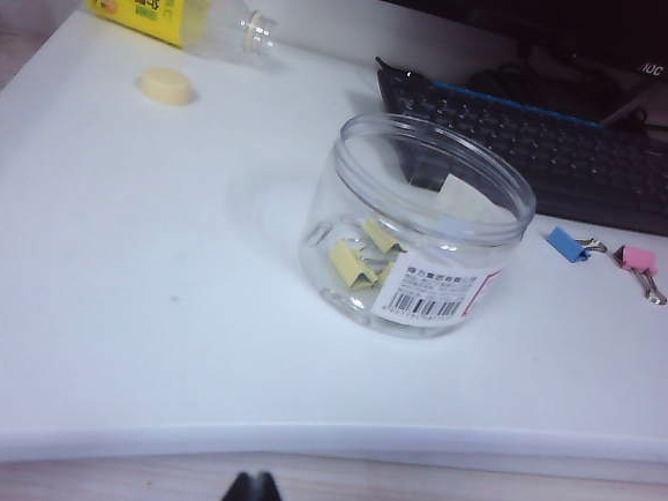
Input: Which way would a fan aimed from the jar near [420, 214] at the small cap near [166, 86] push the air, left or right as seen by the camera?
Output: left
Input: Adding atmospheric haze in post, where far objects fade toward gray, which of the yellow clip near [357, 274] or the small cap near [166, 86] would fade more toward gray?
Output: the small cap
Input: If the small cap near [166, 86] slides left in the image, does the sideways gap between it and the jar get smaller?
Output: no
Input: To make 'the jar is ___ the camera than the small cap near [166, 86]' true, which would you put in the blank, farther from or closer to?
Output: closer to
